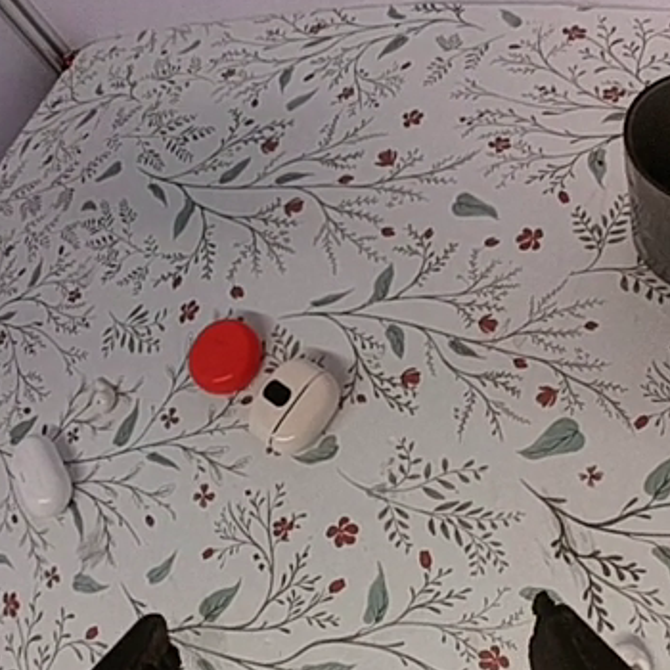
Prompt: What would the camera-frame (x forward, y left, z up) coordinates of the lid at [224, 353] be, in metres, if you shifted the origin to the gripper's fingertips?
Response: (0.304, 0.075, 0.026)

